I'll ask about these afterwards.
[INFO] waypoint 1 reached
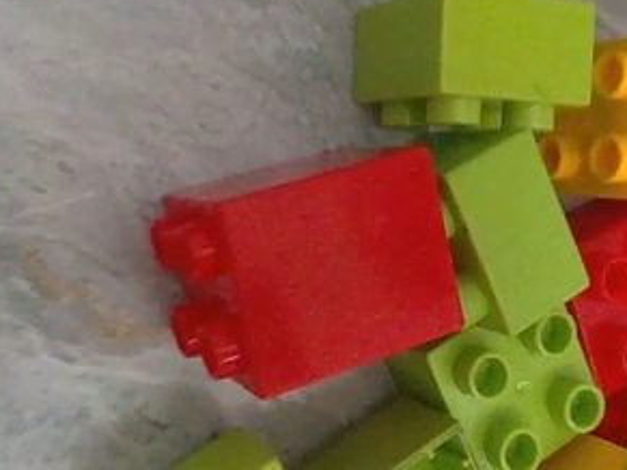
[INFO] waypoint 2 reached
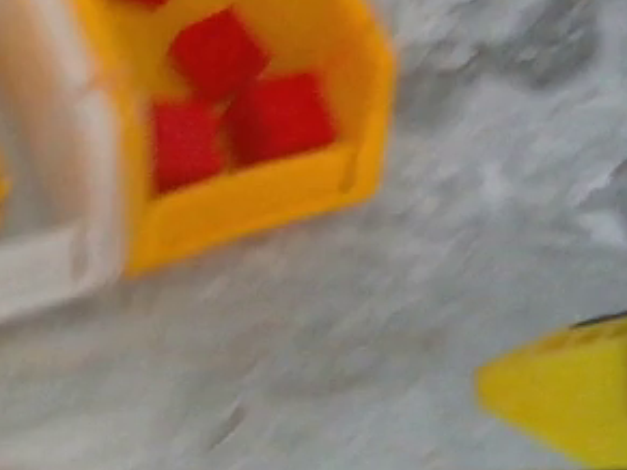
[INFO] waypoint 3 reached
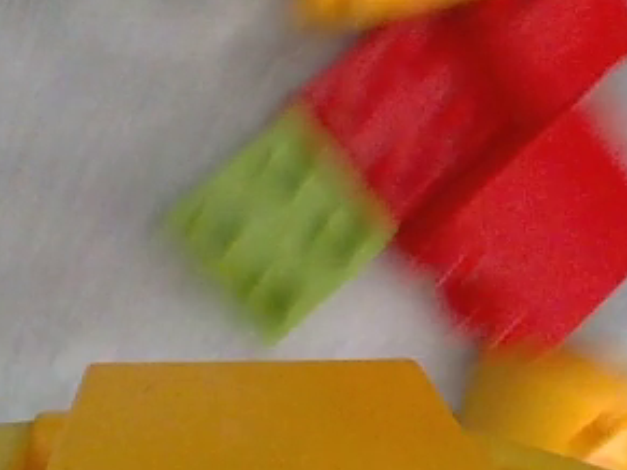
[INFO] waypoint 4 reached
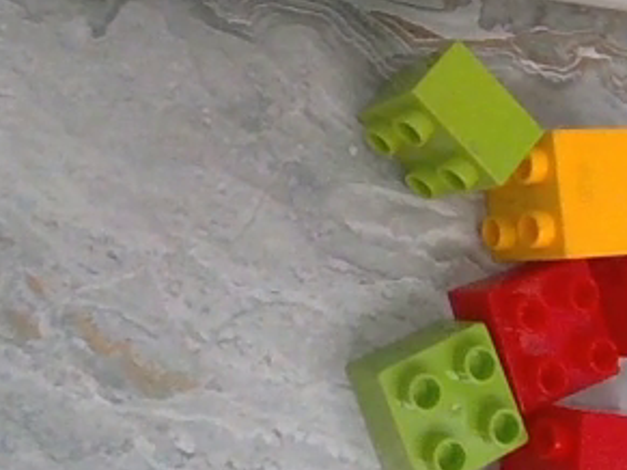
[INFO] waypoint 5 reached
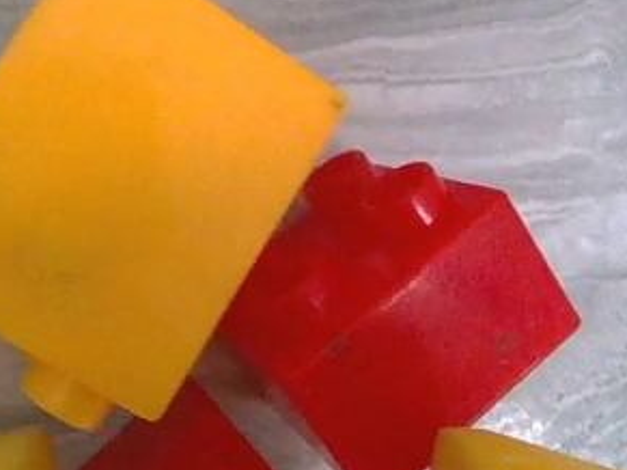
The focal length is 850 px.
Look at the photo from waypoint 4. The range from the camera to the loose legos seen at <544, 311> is 8.7 inches.
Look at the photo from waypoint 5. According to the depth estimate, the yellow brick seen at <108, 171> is 3.1 inches from the camera.
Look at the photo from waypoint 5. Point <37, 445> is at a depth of 3.4 inches.
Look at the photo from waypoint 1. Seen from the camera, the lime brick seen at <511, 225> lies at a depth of 5.9 inches.
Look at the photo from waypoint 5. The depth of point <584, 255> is 5.3 inches.
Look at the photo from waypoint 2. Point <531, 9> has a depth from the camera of 19.7 inches.
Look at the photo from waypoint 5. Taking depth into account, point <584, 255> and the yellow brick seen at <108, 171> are 3.3 inches apart.
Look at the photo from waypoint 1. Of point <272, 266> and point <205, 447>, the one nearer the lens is point <272, 266>.
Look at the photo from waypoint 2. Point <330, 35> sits 13.8 inches from the camera.
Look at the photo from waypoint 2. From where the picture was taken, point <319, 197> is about 13.9 inches away.
